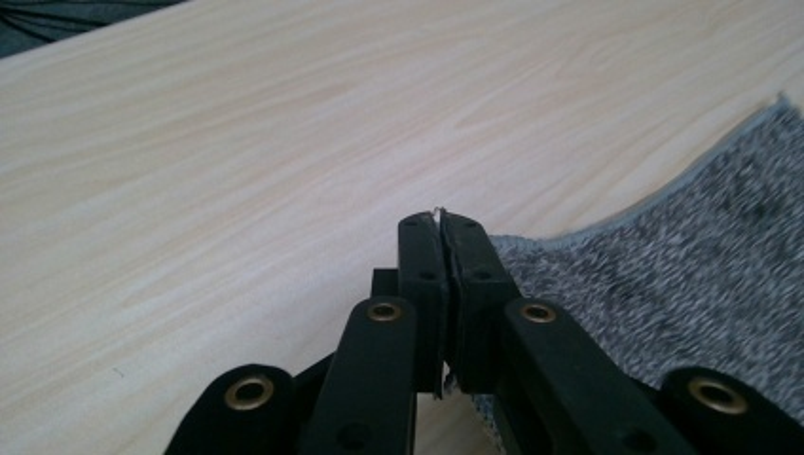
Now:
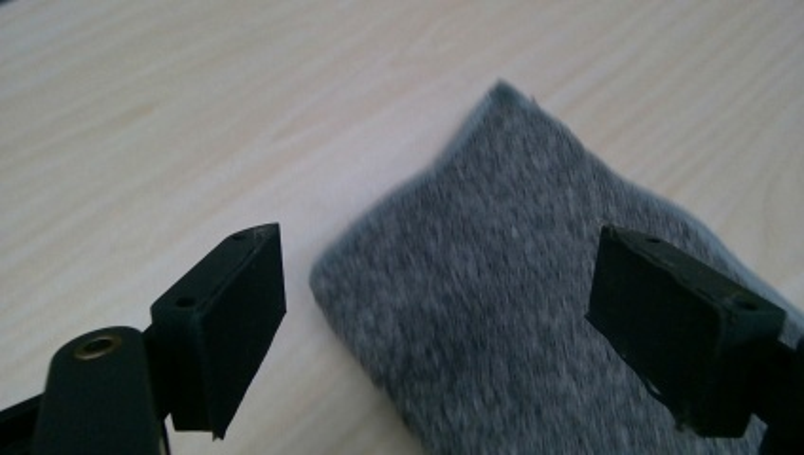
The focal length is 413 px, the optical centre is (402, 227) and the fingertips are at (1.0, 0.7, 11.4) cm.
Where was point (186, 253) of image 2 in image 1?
[386, 213]
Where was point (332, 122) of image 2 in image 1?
[508, 117]
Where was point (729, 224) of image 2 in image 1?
out of view
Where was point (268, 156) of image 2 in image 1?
[453, 139]
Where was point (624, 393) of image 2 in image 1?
out of view
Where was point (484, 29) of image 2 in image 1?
[635, 56]
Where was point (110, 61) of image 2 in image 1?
[306, 47]
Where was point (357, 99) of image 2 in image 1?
[528, 101]
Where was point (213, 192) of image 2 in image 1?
[406, 164]
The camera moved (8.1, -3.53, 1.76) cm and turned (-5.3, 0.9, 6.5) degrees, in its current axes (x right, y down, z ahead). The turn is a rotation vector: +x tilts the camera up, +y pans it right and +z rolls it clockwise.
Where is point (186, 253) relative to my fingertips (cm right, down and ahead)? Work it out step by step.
In image 1: (386, 213)
Lens distortion: small
With the camera's turn undone = (386, 213) rotated by (5.3, -0.9, -6.5) degrees = (376, 177)
Shift in x = 376 - 186 = 190 px
Pixels from centre = 376 - 402 = -26 px
Depth = (focal length × move right - pixels from centre × move ahead) / shift = (413 × 8.1 - (-26) × 1.76) / 190 = (3345.3 - (-45.76)) / 190 = 3391.06 / 190 = 17.8 cm
Right of the camera = (x - centre x) × depth / focal length = (186 - 402) × 17.8 / 413 = -9.3 cm
Down from the camera = (y - centre y) × depth / focal length = (253 - 227) × 17.8 / 413 = 1.1 cm
From the fingertips = (right, down, depth) - fingertips = (-9.3, 1.1, 17.8) - (1.0, 0.7, 11.4) = (-10.3, 0.4, 6.4) cm
Between the fingers? no
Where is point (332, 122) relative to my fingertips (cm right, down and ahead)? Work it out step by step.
In image 1: (508, 117)
Lens distortion: small
With the camera's turn undone = (508, 117) rotated by (5.3, -0.9, -6.5) degrees = (489, 64)
Shift in x = 489 - 332 = 157 px
Pixels from centre = 489 - 402 = 87 px
Depth = (focal length × move right - pixels from centre × move ahead) / shift = (413 × 8.1 - 87 × 1.76) / 157 = (3345.3 - 153.12) / 157 = 3192.18 / 157 = 20.3 cm
Right of the camera = (x - centre x) × depth / focal length = (332 - 402) × 20.3 / 413 = -3.4 cm
Down from the camera = (y - centre y) × depth / focal length = (122 - 227) × 20.3 / 413 = -5.2 cm
From the fingertips = (right, down, depth) - fingertips = (-3.4, -5.2, 20.3) - (1.0, 0.7, 11.4) = (-4.4, -5.9, 8.9) cm
Between the fingers? no
